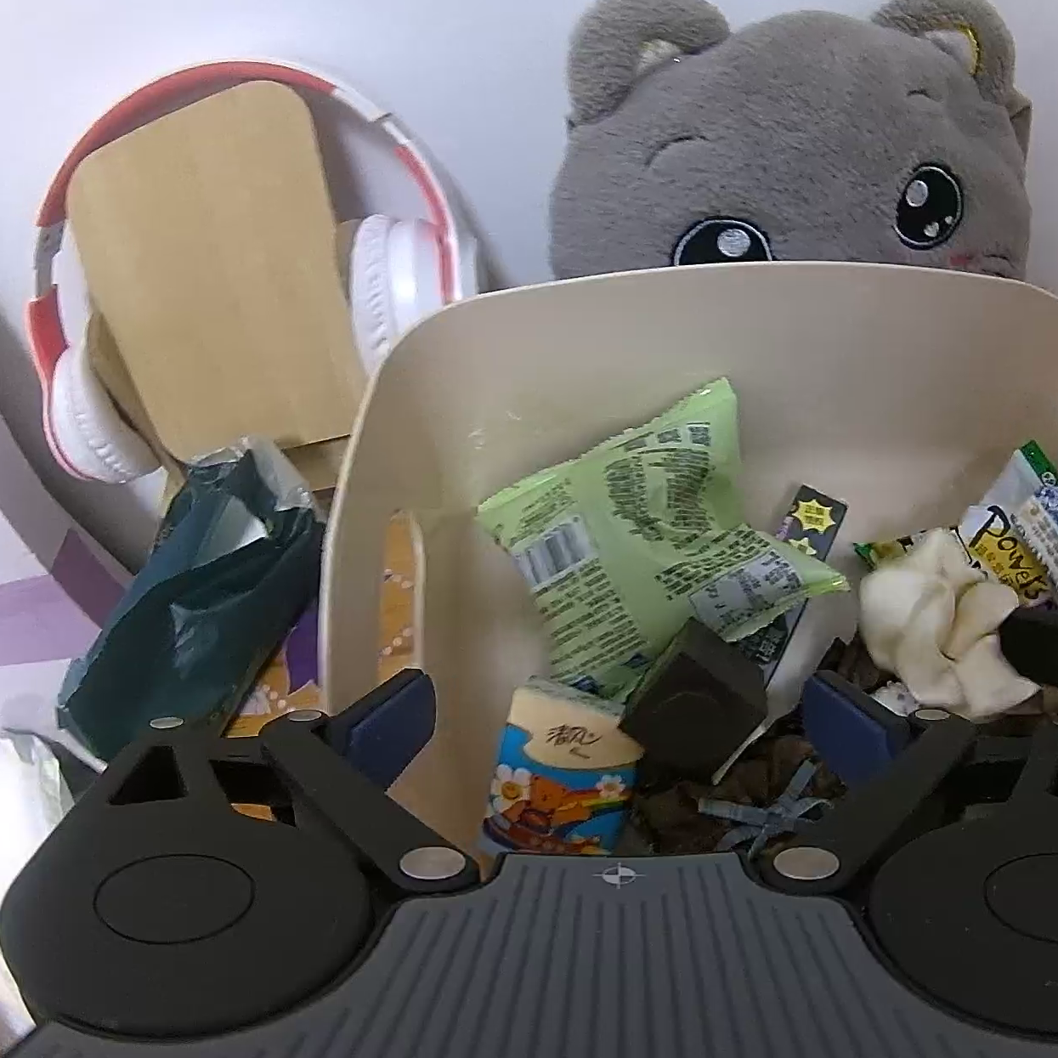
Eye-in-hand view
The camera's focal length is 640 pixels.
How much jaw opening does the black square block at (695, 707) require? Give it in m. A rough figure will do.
It measures about 0.03 meters.
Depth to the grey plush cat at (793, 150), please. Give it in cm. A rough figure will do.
21 centimeters or so.
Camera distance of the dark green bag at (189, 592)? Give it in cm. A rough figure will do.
21 centimeters from the camera.
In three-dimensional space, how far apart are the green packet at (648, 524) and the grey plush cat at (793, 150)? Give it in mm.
Looks like 156 millimeters.
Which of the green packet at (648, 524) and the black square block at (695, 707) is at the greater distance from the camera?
Farther: the green packet
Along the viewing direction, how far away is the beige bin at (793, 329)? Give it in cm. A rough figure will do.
Its depth is about 24 centimeters.
